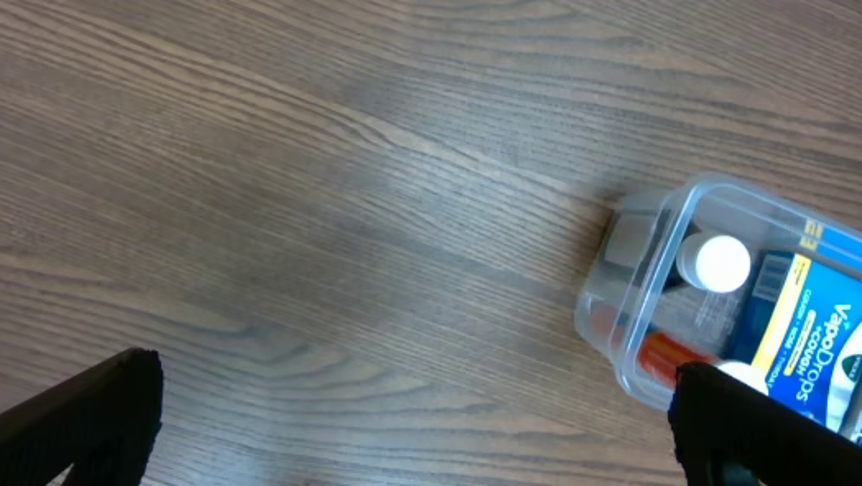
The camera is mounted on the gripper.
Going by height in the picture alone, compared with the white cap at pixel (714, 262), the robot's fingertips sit lower.
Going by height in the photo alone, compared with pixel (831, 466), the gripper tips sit higher.
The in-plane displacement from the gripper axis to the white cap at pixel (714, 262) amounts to 15.4 cm right and 8.0 cm down.
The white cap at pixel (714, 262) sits 23.4 cm from the gripper's fingertips.
